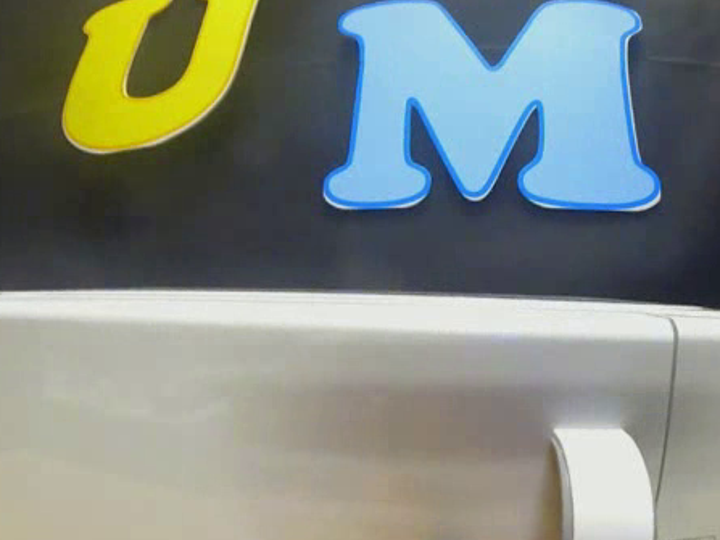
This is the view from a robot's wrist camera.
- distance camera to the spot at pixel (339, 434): 12.5 cm
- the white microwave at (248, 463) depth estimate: 12.8 cm
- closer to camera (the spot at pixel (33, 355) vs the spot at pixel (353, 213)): The spot at pixel (33, 355)
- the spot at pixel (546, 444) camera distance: 11.7 cm
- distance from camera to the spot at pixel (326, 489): 12.4 cm
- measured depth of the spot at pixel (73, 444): 13.7 cm
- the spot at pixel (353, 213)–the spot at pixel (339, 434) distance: 38.7 cm
